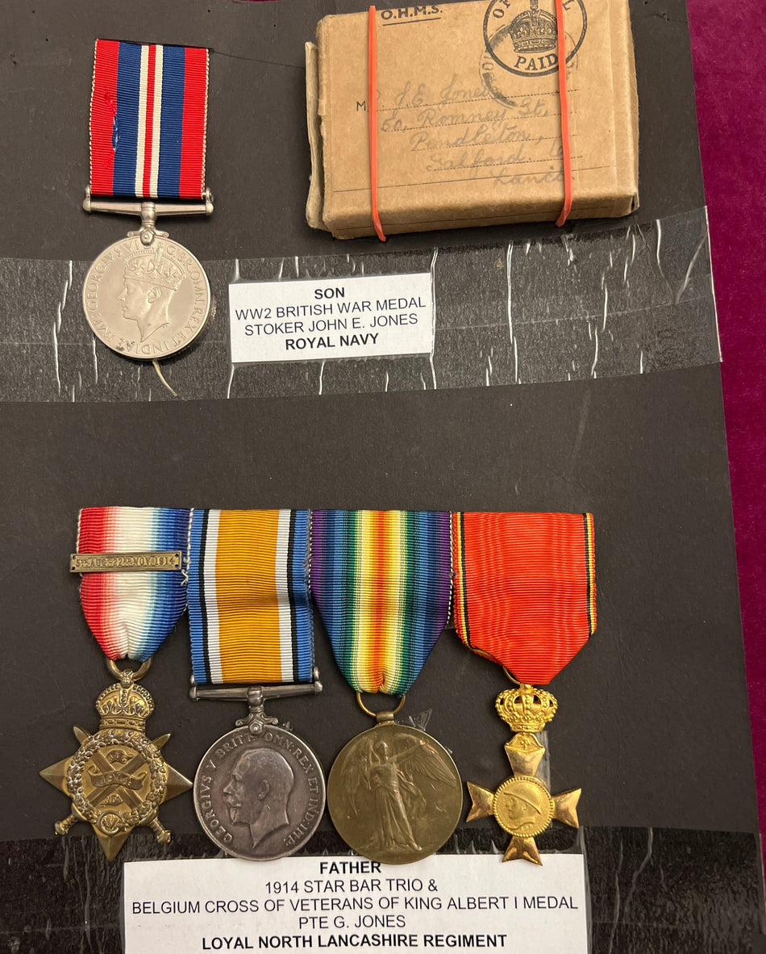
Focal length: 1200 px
The rainbow ribbon at pixel (382, 591) is roughly 4 cm across.
The picture puts the star-shaped bronze medal at pixel (118, 771) at a depth of 32 cm.
Side to side, the width of the star-shaped bronze medal at pixel (118, 771) is about 4 cm.
The range from the camera to the rainbow ribbon at pixel (382, 591) is 33 cm.
